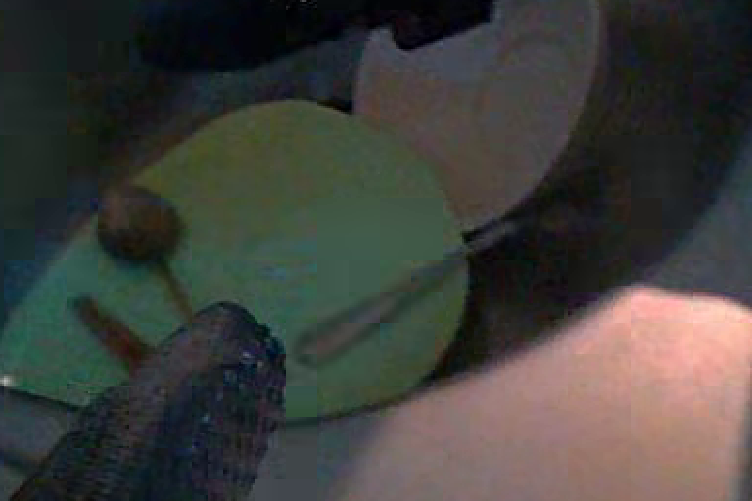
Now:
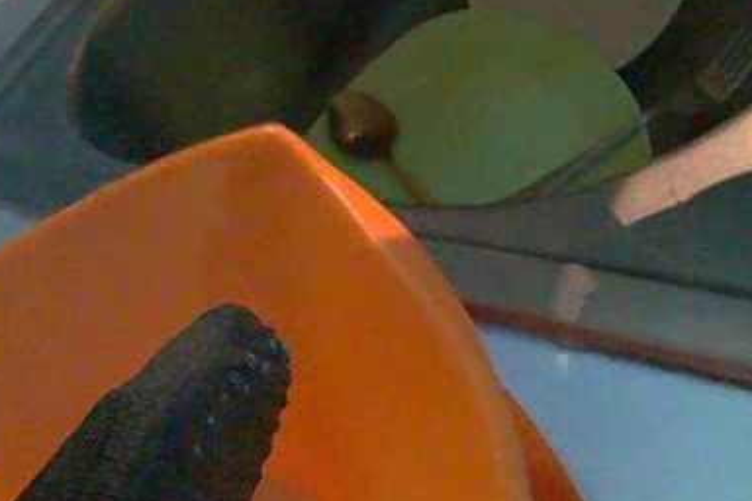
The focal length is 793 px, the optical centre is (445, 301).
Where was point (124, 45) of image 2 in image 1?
out of view
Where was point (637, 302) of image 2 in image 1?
out of view
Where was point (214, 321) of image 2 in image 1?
on the gripper
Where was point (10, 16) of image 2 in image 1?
out of view
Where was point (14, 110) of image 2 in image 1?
out of view
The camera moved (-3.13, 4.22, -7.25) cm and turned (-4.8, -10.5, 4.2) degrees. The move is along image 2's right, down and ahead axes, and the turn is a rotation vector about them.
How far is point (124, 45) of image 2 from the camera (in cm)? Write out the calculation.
Same point in image 1: out of view, so can't triangulate
Depth ≈ 39.0 cm
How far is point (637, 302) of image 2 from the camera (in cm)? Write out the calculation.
Same point in image 1: out of view, so can't triangulate
Depth ≈ 19.5 cm
